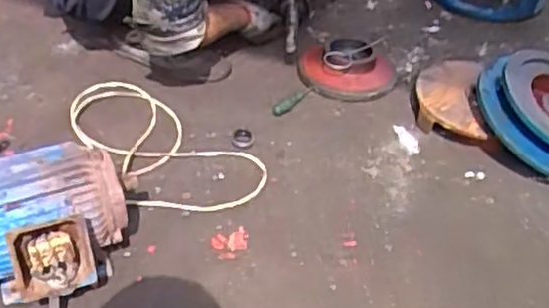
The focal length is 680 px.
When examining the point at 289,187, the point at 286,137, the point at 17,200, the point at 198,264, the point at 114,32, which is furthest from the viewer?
the point at 114,32

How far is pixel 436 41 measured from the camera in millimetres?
1613

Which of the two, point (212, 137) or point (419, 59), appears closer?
point (212, 137)

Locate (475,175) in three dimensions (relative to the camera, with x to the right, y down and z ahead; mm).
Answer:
(377, 41, 1265)

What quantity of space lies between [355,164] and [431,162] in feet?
0.478

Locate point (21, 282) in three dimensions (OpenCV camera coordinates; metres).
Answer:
(-0.348, 0.177, 0.921)

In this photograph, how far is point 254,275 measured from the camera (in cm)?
103.3

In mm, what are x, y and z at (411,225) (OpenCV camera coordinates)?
(232, 121, 1137)

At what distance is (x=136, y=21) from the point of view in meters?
1.178

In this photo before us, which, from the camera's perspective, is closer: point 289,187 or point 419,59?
point 289,187

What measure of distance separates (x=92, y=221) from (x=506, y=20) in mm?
1297

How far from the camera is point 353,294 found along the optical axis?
1020 mm

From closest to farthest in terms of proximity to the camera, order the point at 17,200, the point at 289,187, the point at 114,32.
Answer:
the point at 17,200 < the point at 289,187 < the point at 114,32

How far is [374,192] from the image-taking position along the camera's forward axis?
1.200 metres

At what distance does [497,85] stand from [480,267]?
0.405 metres

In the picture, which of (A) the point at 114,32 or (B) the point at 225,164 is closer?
(B) the point at 225,164

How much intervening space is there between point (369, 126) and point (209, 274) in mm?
493

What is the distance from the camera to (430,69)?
4.830 ft

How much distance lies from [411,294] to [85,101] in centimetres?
73.5

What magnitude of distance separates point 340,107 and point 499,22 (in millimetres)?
664

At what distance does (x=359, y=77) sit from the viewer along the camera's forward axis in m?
1.423

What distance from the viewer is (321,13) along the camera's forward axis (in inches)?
62.79

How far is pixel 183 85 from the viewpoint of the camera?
55.21 inches
